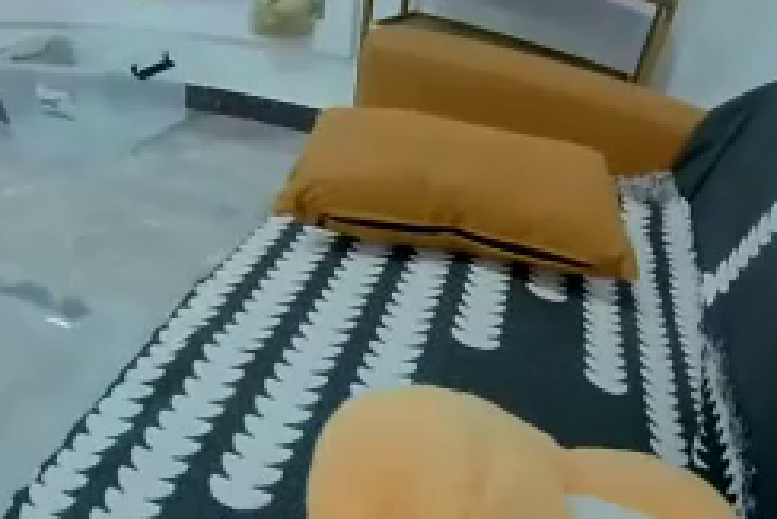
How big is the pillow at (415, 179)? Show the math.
Real span ≈ 32.4 cm
Endpoints: (301, 161), (619, 212)
Span in the image = √((619 − 301)² + (212 − 161)²) = 322 px
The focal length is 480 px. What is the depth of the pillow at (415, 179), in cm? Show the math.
Depth = focal length × real span / span in the image = 480 × 32.4 / 322 = 48.3 cm
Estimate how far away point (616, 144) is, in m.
0.69
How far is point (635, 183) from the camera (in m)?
0.71
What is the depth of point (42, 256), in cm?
93.2
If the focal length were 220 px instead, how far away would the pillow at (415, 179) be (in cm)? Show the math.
Depth = focal length × real span / span in the image = 220 × 32.4 / 322 = 22.1 cm
